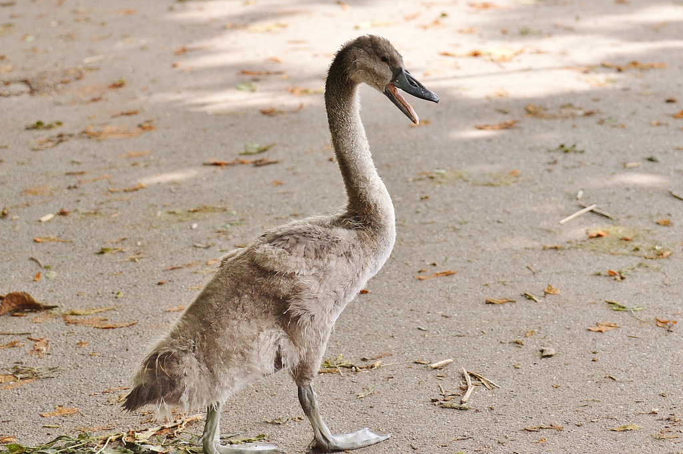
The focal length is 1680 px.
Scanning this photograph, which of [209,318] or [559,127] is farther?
[559,127]

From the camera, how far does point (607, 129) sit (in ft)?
49.3

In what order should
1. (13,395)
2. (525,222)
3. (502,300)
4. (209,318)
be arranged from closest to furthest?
(209,318) < (13,395) < (502,300) < (525,222)

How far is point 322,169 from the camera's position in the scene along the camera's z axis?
14250 millimetres

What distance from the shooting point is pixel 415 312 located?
1012 centimetres

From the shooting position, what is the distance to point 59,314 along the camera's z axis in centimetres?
1034

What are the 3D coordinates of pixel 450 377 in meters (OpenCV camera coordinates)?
(0.57, 0.79, 8.80)

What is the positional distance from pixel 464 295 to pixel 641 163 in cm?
379

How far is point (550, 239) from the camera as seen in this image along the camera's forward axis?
11.7 meters

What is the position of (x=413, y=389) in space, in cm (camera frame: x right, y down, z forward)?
(37, 83, 863)

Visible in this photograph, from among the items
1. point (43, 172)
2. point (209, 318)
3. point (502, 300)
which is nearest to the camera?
point (209, 318)

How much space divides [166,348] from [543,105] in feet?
31.8

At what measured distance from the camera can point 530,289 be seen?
414 inches

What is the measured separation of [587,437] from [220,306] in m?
1.80

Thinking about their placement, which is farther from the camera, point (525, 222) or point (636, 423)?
point (525, 222)

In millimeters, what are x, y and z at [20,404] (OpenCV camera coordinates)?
(-1632, 904, 8540)

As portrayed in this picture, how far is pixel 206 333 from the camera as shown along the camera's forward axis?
7137mm

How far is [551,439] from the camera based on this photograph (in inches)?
302

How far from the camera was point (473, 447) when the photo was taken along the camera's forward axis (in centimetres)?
760

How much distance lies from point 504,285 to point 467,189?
9.04 feet

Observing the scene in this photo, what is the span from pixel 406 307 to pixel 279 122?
626 cm

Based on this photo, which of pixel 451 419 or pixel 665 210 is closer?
pixel 451 419

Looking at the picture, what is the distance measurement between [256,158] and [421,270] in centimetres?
407
